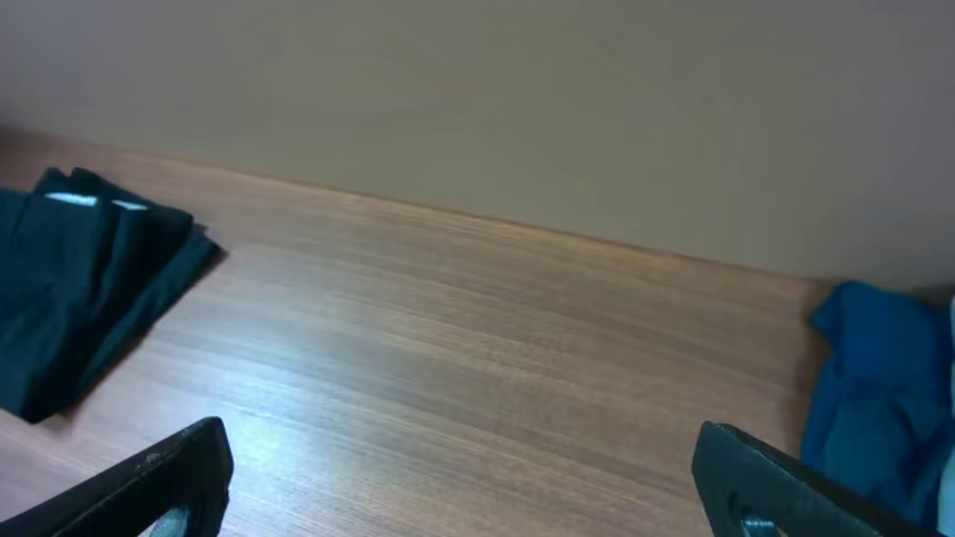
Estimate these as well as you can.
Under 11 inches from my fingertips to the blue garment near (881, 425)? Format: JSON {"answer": false}
